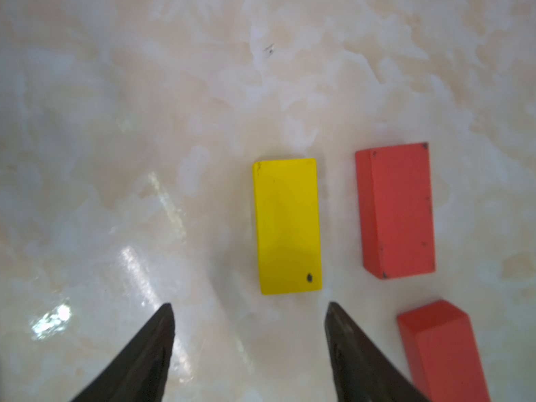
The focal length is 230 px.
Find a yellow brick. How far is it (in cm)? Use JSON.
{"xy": [287, 226], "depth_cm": 10.5}
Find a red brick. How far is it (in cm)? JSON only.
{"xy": [397, 209], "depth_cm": 10.8}
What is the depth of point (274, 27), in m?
0.115
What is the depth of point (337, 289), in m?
0.121
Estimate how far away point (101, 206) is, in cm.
11.5
